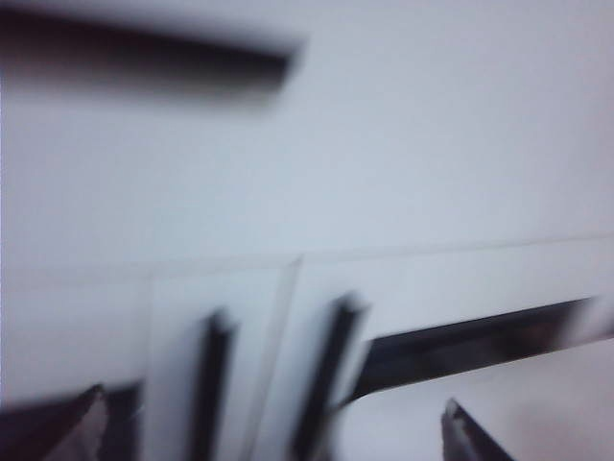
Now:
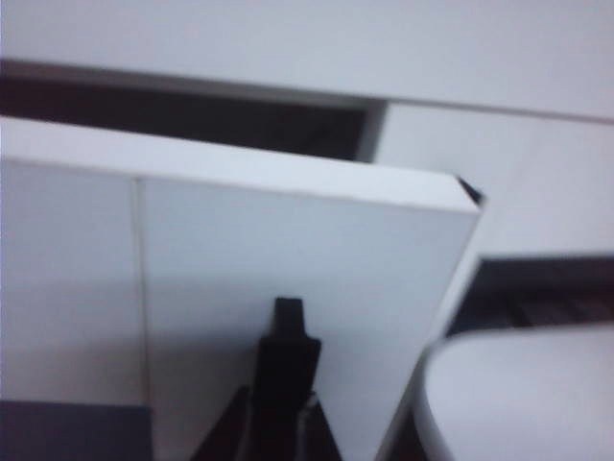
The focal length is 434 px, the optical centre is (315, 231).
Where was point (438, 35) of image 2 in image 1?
[335, 246]
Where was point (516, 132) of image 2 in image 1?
[392, 283]
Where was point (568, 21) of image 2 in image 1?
[417, 225]
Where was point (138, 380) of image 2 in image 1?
out of view
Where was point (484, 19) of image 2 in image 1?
[363, 234]
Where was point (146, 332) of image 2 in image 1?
out of view
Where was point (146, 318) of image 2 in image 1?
out of view
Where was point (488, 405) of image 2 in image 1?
out of view
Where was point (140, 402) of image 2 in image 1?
out of view
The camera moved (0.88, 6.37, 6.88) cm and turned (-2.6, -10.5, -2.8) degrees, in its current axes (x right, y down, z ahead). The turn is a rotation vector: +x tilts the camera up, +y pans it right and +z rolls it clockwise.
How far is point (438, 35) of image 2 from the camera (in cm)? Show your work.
Match in image 1: (335, 246)
Lens distortion: small
With the camera's turn undone = (335, 246) rotated by (2.6, 10.5, 2.8) degrees = (416, 229)
Disparity in y = 229 - 35 = 194 px
Pixels from centre = 229 - 231 = -2 px
Depth = (focal length · move down - pixels from centre · move ahead) / disparity = (434 · 6.37 - (-2) · 6.88) / 194 = (2764.58 - (-13.76)) / 194 = 2778.34 / 194 = 14.3 cm
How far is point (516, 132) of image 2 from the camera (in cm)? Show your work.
Match in image 1: (392, 283)
Lens distortion: small
With the camera's turn undone = (392, 283) rotated by (2.6, 10.5, 2.8) degrees = (475, 271)
Disparity in y = 271 - 132 = 139 px
Pixels from centre = 271 - 231 = 40 px
Depth = (focal length · move down - pixels from centre · move ahead) / disparity = (434 · 6.37 - 40 · 6.88) / 139 = (2764.58 - 275.2) / 139 = 2489.38 / 139 = 17.9 cm
